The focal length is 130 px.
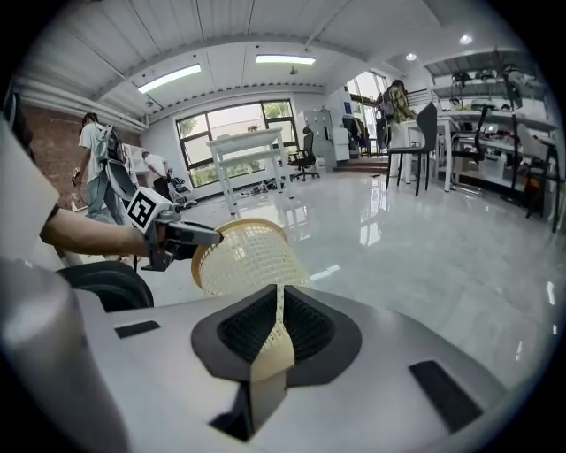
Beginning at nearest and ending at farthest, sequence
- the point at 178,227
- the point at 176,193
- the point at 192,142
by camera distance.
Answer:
the point at 178,227 → the point at 176,193 → the point at 192,142

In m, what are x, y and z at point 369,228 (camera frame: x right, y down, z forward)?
(0.478, 0.041, 0.634)

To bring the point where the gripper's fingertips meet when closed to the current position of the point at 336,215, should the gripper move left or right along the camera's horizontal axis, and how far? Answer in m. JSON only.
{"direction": "right", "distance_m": 0.398}

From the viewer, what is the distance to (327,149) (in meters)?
3.577

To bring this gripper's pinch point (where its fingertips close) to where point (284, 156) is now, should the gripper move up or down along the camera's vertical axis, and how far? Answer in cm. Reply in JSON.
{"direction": "up", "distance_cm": 76.6}

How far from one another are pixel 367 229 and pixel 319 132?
12.589ft

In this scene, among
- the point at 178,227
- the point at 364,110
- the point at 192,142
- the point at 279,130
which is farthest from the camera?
the point at 364,110

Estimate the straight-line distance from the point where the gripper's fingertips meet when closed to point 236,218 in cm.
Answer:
125.4

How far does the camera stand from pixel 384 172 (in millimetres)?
2182

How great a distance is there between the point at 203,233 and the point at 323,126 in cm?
438.8

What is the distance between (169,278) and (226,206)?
1.455 meters

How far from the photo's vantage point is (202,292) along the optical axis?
454mm

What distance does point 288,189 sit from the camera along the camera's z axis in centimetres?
153.1

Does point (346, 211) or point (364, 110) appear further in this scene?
point (364, 110)

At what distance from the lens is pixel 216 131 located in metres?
3.254

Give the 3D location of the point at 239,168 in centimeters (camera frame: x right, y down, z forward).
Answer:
(-124.5, -160.0, 379.5)

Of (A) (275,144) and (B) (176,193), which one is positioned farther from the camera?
(A) (275,144)

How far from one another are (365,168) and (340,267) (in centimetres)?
310.8

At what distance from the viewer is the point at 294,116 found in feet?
11.685

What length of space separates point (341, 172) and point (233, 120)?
11.306 ft

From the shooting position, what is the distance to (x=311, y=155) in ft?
8.677

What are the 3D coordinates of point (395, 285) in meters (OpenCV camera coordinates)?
(0.359, 0.200, 0.311)

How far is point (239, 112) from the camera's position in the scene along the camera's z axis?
3243mm

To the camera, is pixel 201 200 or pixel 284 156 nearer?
pixel 284 156

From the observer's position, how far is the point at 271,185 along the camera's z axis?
8.286ft

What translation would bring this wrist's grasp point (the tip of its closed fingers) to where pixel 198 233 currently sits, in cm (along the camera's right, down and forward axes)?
(-15.0, -3.0, 12.5)

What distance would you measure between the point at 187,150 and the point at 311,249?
4.493 m
